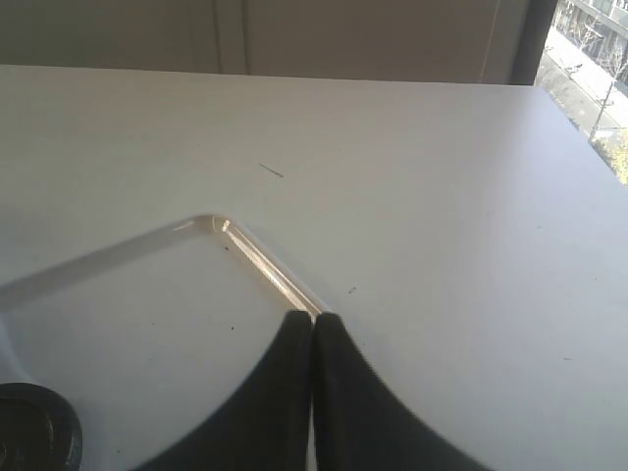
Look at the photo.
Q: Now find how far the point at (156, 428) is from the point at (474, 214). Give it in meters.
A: Approximately 0.315 meters.
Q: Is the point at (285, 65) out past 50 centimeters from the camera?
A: Yes.
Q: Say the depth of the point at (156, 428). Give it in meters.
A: The camera is 0.275 meters from the point at (156, 428).
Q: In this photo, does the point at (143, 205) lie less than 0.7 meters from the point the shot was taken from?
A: Yes.
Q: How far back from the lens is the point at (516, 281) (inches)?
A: The depth is 14.7 inches.
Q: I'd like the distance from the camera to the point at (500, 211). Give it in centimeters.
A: The depth is 44.8 centimeters.
